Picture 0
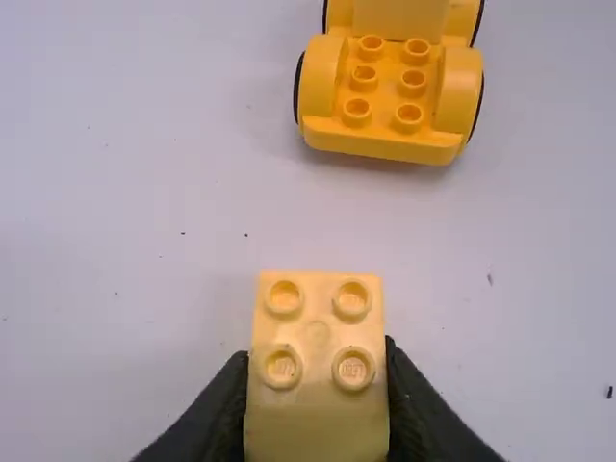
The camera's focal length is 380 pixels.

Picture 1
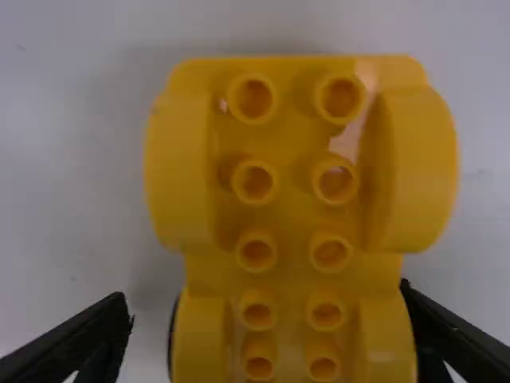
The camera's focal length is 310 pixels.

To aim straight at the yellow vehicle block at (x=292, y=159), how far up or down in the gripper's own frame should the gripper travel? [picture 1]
51 mm up.
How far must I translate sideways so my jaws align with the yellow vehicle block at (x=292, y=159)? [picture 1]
6 mm to the right.
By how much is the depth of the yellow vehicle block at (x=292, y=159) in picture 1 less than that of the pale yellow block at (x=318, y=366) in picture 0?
20 mm.
